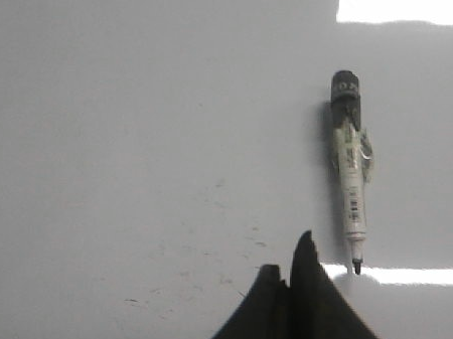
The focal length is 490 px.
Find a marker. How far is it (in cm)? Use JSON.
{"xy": [351, 148], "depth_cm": 33.1}
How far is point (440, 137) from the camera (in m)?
0.359
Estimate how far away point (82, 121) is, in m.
0.352
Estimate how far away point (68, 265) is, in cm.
33.1
